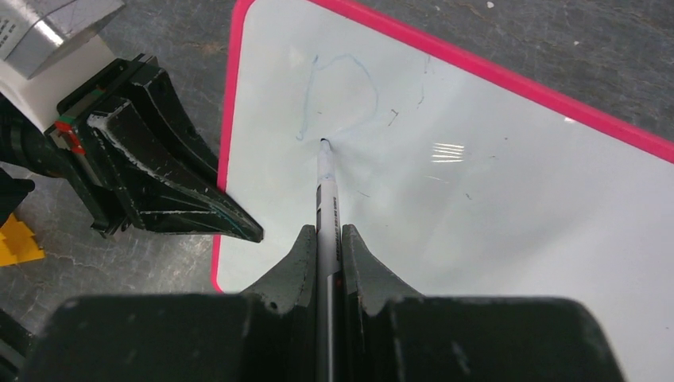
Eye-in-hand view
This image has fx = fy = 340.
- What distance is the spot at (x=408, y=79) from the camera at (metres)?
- around 0.141m
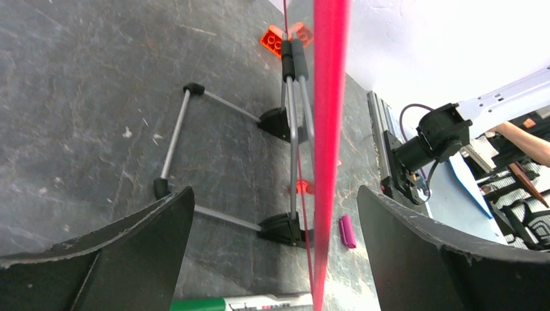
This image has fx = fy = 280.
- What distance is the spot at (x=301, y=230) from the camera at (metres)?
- around 0.279m
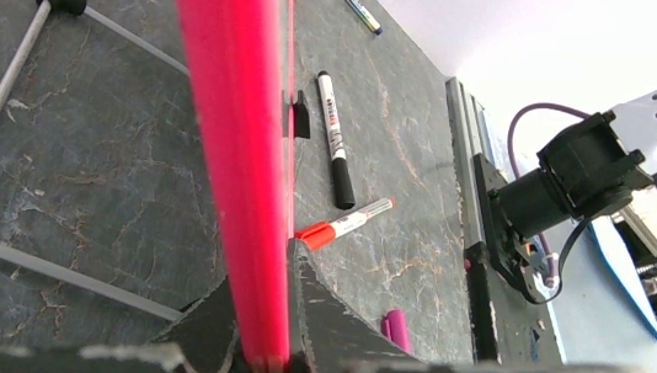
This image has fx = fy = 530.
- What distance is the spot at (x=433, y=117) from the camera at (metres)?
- around 0.654m
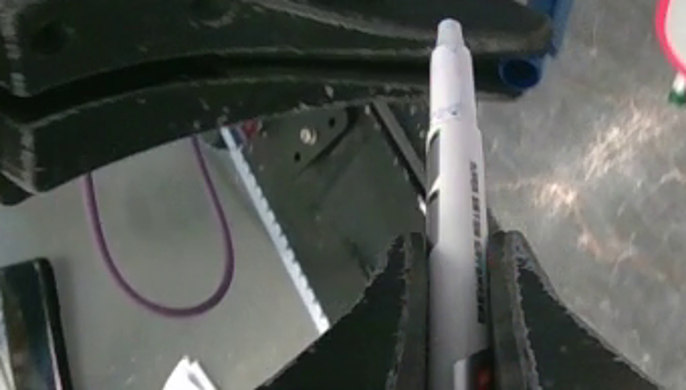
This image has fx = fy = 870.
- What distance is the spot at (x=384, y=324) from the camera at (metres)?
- around 0.101m
